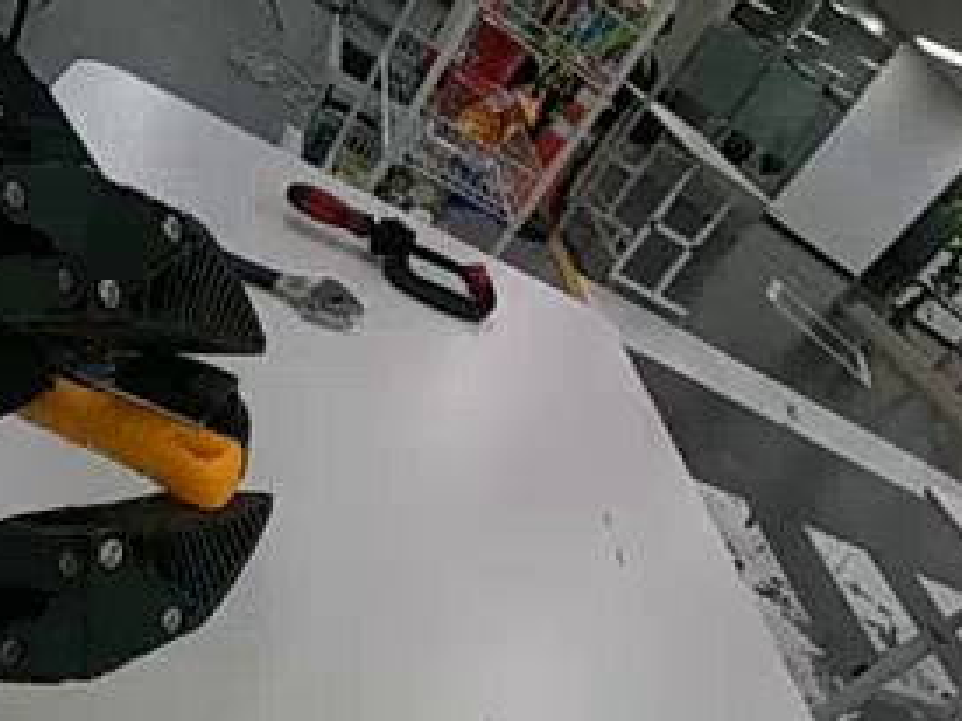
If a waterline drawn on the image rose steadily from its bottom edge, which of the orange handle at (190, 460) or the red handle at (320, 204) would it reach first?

The orange handle.

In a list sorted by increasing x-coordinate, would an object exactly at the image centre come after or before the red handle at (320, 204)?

After.

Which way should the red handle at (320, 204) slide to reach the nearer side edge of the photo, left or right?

Left.

